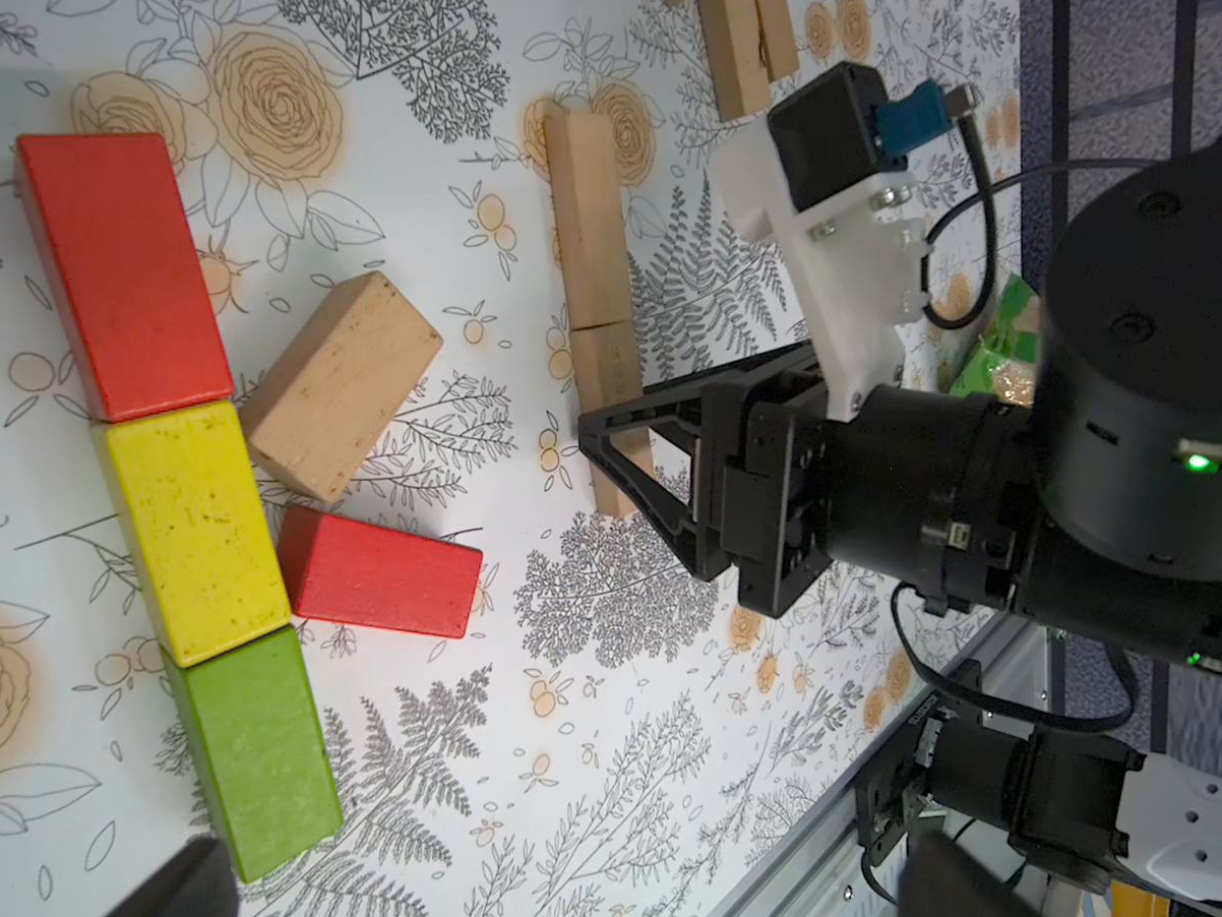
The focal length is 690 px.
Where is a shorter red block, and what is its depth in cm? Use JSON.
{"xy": [379, 576], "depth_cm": 20.5}
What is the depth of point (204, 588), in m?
0.17
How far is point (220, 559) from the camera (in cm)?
17.6
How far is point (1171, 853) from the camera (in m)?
0.39
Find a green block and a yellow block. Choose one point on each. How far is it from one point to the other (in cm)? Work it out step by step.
Green block: pixel (264, 750), depth ≈ 18.6 cm
Yellow block: pixel (195, 530), depth ≈ 17.2 cm
Gap across the image ≈ 5.8 cm
Depth gap = 18.6 - 17.2 = 1.4 cm
Straight-line distance = √(gap across the image² + depth gap²) = √(5.8² + 1.4²) = 6.0 cm
